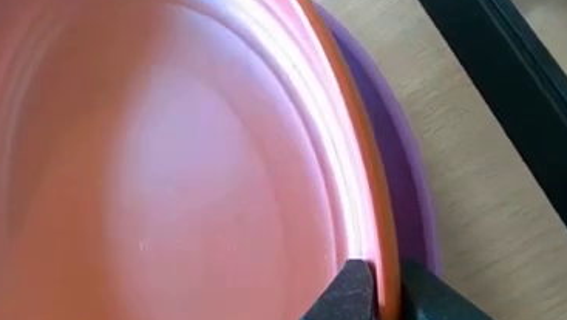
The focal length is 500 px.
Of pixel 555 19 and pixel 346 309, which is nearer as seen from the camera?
pixel 346 309

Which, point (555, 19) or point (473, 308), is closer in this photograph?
point (473, 308)

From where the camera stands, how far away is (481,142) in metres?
0.277

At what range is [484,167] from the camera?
275mm

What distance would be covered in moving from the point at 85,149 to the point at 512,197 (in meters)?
0.212

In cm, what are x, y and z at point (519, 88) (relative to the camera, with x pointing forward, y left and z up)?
(25.9, -12.6, 3.8)

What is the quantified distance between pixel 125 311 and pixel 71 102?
0.261 ft

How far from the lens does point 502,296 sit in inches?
10.13

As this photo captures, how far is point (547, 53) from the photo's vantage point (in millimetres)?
259

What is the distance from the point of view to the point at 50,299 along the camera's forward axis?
0.193 metres

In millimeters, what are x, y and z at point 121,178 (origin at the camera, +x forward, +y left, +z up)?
(187, 58, -7)

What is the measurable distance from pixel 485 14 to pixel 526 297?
15.6 centimetres

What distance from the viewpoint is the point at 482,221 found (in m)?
0.270

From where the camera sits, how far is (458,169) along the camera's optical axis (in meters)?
0.282

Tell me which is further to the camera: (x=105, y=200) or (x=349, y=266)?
(x=105, y=200)

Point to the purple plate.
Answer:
[414, 203]

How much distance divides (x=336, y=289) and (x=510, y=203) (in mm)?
214

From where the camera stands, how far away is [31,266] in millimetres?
198
